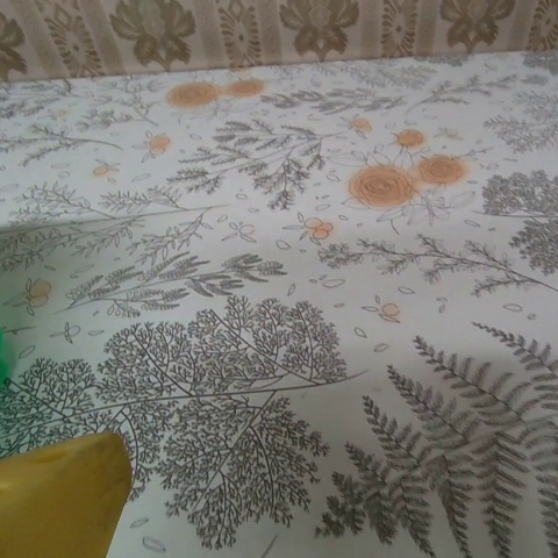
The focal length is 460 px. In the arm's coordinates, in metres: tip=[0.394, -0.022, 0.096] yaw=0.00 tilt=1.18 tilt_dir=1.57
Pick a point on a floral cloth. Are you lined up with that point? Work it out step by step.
Floral cloth: pixel (351, 293)
Going straight down, the gripper lands at: (356, 545)
Gap right in the picture: about 0.001 m
Gap up in the picture: about 0.110 m
Picture right, in the arm's axes = (cos(yaw), sin(yaw)) = (cos(0.00), sin(0.00)) = (1.000, 0.000)
Picture up, in the arm's axes = (-sin(yaw), cos(yaw)) = (0.000, 1.000)
Move = gap right * picture right + gap up * picture up = 0.001 * (1.000, 0.000) + 0.110 * (0.000, 1.000) = (0.001, 0.110) m
Target = tip + move = (0.394, -0.022) + (0.001, 0.110) = (0.395, 0.088) m
Length of the move = sqrt(0.001^2 + 0.110^2) = 0.110 m
Lined up (within 0.02 m)? 0.110 >= 0.02, so no
